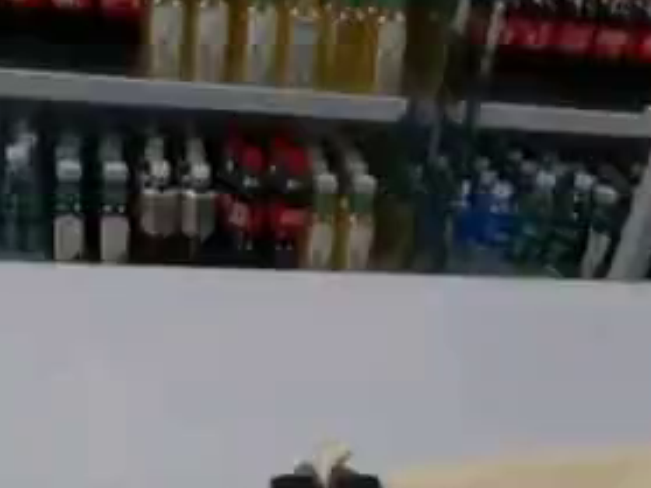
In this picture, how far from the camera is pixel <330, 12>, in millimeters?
1276 mm
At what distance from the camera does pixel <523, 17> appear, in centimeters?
134.3 cm
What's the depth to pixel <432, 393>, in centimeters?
44.6 cm
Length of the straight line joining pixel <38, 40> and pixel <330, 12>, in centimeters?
46.2 cm
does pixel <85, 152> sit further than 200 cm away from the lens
no
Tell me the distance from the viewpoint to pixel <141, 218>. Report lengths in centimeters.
129.9 cm
